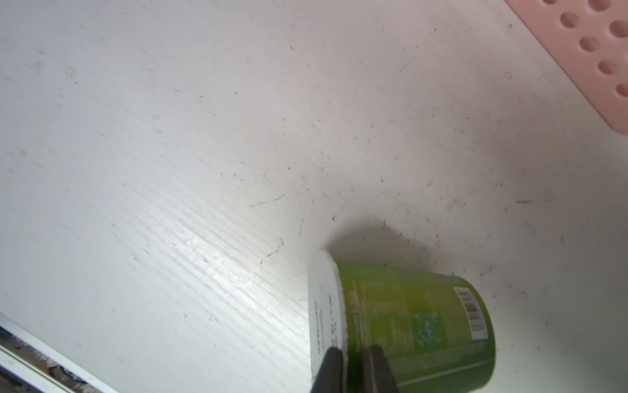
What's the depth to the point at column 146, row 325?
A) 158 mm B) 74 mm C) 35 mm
A
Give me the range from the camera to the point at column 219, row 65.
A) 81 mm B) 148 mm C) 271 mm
B
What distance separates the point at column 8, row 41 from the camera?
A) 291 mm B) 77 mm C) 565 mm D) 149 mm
D
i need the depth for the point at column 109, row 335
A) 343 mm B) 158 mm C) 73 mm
B
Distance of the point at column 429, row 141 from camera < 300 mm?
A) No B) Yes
B
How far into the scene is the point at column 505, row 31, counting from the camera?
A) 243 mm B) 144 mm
B
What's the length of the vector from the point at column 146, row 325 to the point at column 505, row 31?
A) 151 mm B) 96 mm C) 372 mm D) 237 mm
D
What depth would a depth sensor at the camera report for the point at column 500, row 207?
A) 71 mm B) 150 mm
B
